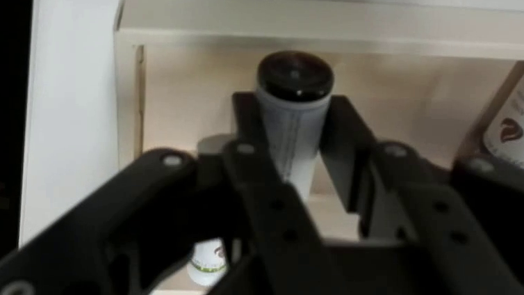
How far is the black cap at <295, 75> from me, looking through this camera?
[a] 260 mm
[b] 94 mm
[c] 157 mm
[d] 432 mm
c

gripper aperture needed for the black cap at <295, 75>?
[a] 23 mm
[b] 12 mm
a

